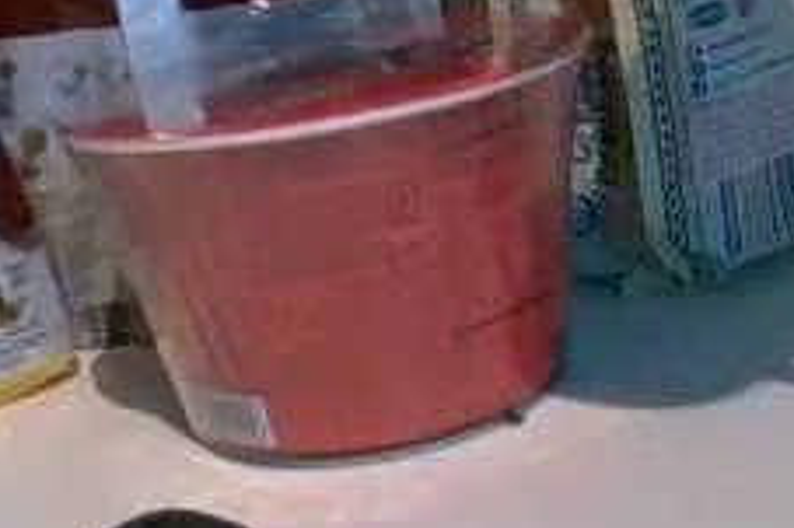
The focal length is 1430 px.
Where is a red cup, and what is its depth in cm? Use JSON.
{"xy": [348, 239], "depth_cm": 31.9}
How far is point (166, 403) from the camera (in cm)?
39.8
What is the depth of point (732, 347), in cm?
36.4
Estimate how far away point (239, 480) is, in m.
0.34
